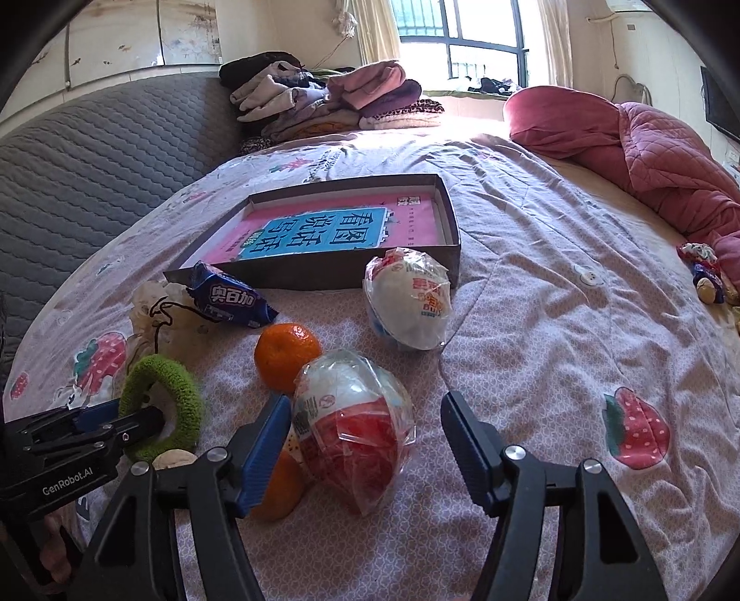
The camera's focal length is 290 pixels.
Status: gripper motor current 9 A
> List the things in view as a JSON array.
["shallow box", "blue snack packet", "orange fruit", "red-and-white wrapped item", "white wrapped item", "green fuzzy ring", "sheer beige drawstring pouch", "pile of clothes", "pink quilt", "strawberry-patterned sheet", "grey quilted headboard", "window", "curtains", "gripper"]
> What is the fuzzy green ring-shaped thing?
A fuzzy green ring, possibly a hair tie
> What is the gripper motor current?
The gripper motor current is 9 A.
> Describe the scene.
A gripper with dark jaws reaches over a bed covered with a pale, strawberry-patterned sheet. Wrapped items, orange fruit, a blue packet and a shallow box lie on the bed. Folded clothes, a pink quilt and a bright window are in the background.
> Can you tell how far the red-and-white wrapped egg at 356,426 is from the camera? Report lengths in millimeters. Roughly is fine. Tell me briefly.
Close to 94 millimeters.
